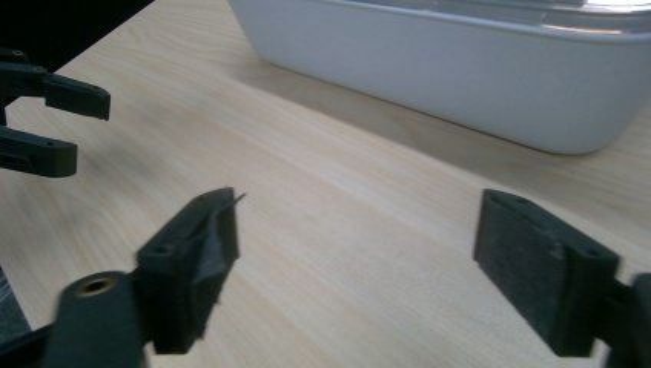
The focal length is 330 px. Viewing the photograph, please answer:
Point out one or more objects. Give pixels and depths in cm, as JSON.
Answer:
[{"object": "box wall", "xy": [461, 75], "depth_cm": 18.4}]

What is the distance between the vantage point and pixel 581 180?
0.183m

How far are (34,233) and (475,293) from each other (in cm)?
33.7

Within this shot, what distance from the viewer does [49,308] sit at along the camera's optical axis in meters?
0.230

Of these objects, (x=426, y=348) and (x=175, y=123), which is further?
(x=175, y=123)

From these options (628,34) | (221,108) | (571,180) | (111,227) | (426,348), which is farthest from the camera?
(221,108)

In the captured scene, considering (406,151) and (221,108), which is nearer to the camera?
(406,151)

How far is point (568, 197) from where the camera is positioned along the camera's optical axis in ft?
0.589

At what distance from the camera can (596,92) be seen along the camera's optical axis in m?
0.150

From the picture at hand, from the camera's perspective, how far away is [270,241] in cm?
21.3

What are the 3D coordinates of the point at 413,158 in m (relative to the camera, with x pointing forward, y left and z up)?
(0.219, -0.058, 0.016)

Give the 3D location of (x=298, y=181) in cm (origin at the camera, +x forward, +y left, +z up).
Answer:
(23.3, 1.8, 0.1)

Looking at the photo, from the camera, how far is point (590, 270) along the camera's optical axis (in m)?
0.063

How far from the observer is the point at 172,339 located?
0.068 meters

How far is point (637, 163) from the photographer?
0.590 ft

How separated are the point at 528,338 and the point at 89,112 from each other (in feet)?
1.039

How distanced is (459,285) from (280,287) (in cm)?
9.9

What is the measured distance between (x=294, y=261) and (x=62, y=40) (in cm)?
55.9
